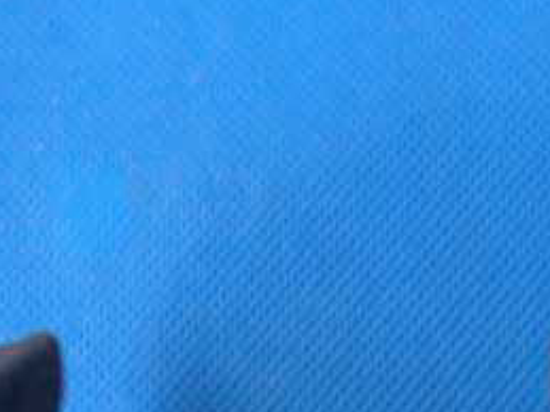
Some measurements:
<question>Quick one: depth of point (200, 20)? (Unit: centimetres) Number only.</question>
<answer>20.4</answer>
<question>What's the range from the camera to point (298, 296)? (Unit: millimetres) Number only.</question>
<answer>193</answer>
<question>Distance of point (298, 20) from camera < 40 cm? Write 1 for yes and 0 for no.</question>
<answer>1</answer>
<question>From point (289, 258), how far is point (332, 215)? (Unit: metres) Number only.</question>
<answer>0.009</answer>
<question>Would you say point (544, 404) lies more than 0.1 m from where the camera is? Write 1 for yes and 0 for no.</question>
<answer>1</answer>
